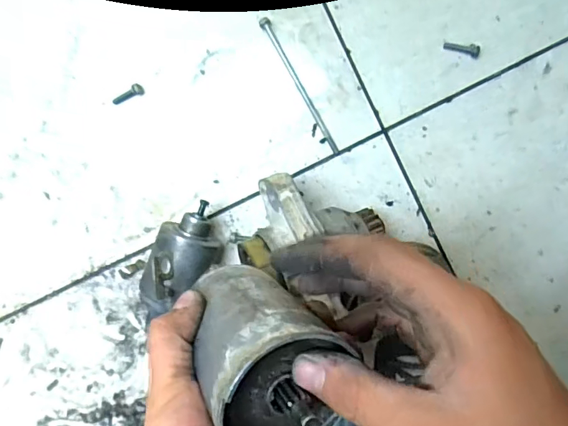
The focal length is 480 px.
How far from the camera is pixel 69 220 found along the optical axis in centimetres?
44.1

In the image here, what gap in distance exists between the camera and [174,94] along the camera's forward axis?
420 mm

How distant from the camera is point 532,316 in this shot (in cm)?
40.3

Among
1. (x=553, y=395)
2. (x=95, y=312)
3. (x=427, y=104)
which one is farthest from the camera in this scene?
(x=95, y=312)

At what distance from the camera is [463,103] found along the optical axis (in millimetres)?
392

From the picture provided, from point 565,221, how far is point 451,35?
17.7 centimetres

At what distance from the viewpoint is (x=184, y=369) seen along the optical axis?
218 mm

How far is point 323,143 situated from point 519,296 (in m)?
0.208

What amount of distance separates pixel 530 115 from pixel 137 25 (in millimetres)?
336

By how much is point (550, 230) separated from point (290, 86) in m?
0.245

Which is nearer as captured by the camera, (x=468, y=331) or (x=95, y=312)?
(x=468, y=331)

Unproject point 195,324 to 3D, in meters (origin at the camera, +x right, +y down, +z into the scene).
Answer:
(-0.042, 0.052, 0.228)

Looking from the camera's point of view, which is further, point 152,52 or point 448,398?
point 152,52

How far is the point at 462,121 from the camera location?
39.5 cm

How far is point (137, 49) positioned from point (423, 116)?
0.822ft

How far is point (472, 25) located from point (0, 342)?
0.504m

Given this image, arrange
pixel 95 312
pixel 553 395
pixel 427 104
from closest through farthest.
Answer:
pixel 553 395
pixel 427 104
pixel 95 312

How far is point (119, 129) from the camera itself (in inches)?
16.79

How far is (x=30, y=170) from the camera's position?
44.2 centimetres

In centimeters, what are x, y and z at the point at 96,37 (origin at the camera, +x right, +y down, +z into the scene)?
(-16.4, -15.3, 42.1)

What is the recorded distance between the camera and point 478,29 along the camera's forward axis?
1.265 ft

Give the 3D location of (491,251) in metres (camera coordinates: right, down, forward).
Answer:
(0.173, 0.032, 0.404)

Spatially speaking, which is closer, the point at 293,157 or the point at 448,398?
the point at 448,398
